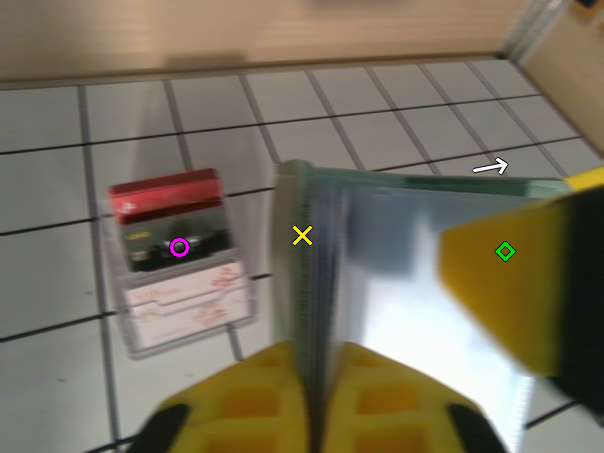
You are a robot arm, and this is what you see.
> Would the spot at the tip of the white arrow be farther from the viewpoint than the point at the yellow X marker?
yep
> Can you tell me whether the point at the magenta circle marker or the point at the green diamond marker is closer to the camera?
point at the green diamond marker
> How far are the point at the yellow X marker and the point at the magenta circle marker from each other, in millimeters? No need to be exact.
256
